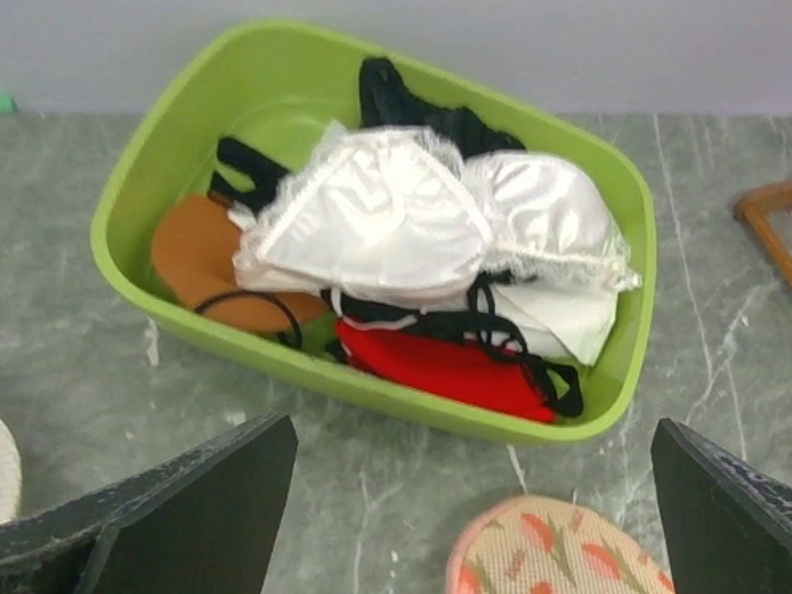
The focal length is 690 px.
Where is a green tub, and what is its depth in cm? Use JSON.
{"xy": [264, 88], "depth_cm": 53.4}
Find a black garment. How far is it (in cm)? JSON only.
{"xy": [390, 106], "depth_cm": 49.4}
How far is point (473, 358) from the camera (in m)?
0.47
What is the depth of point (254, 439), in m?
0.13
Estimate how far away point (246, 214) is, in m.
0.49
